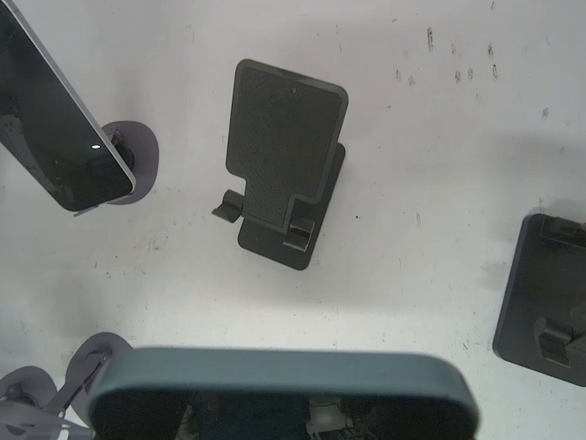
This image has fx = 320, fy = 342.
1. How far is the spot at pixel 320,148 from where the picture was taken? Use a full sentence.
Measured from the camera, the spot at pixel 320,148 is 186 millimetres away.
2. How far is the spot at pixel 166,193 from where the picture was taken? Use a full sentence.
Measured from the camera, the spot at pixel 166,193 is 306 millimetres away.
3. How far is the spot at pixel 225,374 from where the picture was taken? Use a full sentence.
Measured from the camera, the spot at pixel 225,374 is 60 millimetres away.
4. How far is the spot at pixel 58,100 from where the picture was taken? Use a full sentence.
Measured from the camera, the spot at pixel 58,100 is 211 millimetres away.
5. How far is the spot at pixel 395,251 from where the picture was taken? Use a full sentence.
Measured from the camera, the spot at pixel 395,251 is 288 millimetres away.
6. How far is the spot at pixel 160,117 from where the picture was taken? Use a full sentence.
Measured from the camera, the spot at pixel 160,117 is 317 millimetres away.
